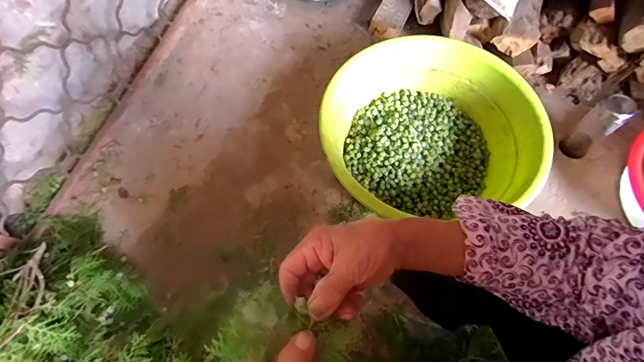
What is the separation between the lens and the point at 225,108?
1.003 meters

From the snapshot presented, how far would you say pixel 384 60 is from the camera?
2.828 feet

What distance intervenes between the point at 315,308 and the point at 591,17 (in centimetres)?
100.0

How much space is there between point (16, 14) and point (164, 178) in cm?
44.1

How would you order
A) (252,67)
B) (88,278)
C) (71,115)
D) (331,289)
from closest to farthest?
(331,289) < (88,278) < (71,115) < (252,67)

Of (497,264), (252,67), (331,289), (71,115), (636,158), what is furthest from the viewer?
(252,67)

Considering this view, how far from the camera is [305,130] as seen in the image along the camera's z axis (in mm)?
946

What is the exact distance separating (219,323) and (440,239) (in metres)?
0.519

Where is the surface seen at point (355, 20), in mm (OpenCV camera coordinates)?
(107, -511, 1145)

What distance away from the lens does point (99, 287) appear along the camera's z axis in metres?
0.699

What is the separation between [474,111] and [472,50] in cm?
15.2

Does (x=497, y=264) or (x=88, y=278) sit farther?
(x=88, y=278)

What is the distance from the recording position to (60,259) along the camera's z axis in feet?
2.425

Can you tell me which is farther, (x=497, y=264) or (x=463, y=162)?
(x=463, y=162)

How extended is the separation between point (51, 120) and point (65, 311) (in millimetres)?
449

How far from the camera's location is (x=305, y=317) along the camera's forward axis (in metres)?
0.295

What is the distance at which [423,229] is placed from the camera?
328 millimetres

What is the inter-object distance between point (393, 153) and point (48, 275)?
2.477 ft

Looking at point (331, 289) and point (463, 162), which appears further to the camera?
point (463, 162)

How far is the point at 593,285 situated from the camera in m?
0.305

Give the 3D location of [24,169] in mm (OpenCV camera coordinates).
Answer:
(-661, -25, 796)

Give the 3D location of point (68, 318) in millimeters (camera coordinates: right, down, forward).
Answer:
(-455, 247, 645)

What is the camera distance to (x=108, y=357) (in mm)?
671
